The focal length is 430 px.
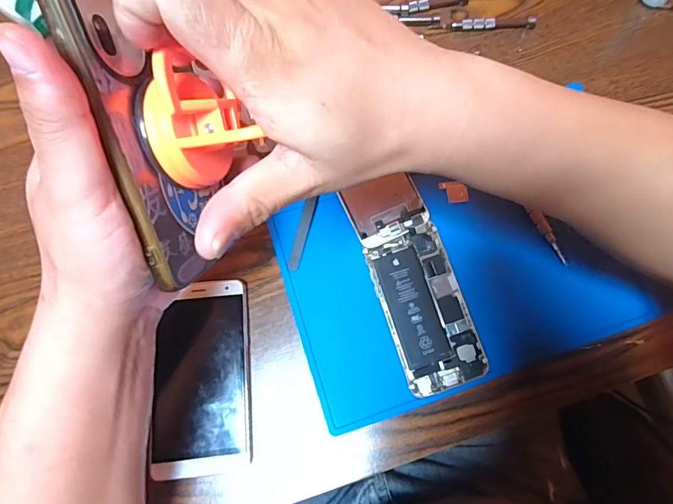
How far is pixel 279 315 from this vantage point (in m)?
0.355

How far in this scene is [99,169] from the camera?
0.599 feet

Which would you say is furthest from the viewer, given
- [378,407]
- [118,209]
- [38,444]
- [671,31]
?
[671,31]

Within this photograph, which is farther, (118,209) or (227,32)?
(118,209)

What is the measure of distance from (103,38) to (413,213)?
0.803 ft

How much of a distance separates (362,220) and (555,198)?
17.6 cm

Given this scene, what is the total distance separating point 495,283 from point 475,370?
0.073 m

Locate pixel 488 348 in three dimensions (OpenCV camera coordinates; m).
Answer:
(0.124, 0.078, 0.333)

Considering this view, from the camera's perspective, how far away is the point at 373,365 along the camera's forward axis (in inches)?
13.29

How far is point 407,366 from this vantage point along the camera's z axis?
1.094 ft

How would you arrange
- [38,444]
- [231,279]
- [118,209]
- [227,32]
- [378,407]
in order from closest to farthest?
[227,32] → [118,209] → [38,444] → [378,407] → [231,279]

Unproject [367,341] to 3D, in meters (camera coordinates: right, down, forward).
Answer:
(0.027, 0.072, 0.342)

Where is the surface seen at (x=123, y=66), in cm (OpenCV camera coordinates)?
(-9.2, -8.1, 19.8)

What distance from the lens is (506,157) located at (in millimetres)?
196

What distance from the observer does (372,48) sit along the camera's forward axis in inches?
7.22

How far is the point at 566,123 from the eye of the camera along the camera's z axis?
19.3 centimetres

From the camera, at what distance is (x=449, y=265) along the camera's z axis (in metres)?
0.351

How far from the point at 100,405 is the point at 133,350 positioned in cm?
2.9

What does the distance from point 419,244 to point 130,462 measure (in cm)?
24.8

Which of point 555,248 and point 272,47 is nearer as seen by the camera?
point 272,47

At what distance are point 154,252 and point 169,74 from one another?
79mm

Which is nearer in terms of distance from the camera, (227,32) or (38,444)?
(227,32)

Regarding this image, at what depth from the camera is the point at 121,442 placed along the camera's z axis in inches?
9.52
